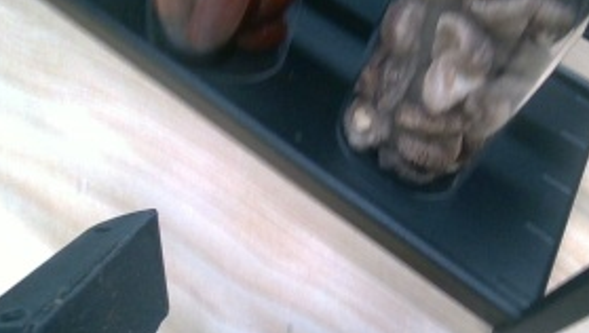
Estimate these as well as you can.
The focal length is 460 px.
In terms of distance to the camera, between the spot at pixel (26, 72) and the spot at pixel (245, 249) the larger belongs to the spot at pixel (26, 72).
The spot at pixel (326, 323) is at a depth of 0.202 m.
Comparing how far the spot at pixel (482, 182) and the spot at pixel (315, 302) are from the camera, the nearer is the spot at pixel (315, 302).
